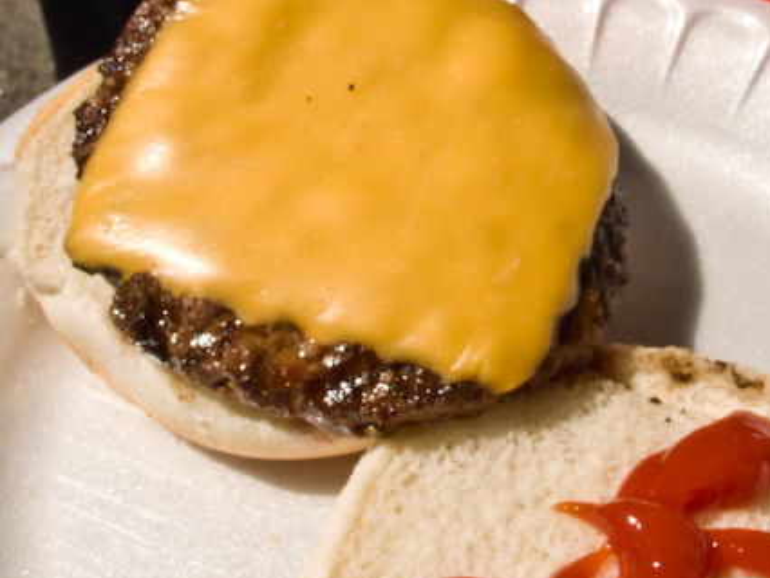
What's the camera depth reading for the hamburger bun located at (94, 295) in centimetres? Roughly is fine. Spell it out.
Twenty-three centimetres
